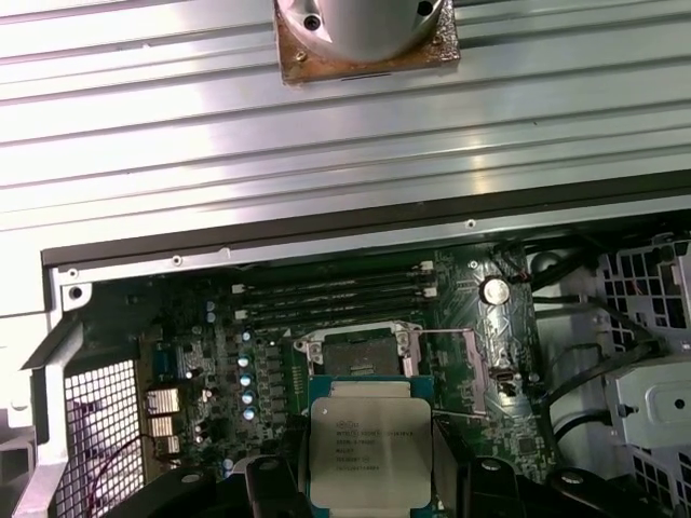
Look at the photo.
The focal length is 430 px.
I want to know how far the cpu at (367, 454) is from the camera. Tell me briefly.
Approximately 14.8 cm.
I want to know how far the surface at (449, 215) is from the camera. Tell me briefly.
Approximately 19.7 cm.
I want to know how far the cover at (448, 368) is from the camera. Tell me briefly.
Approximately 33.9 cm.
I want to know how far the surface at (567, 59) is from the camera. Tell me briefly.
Approximately 38.1 cm.
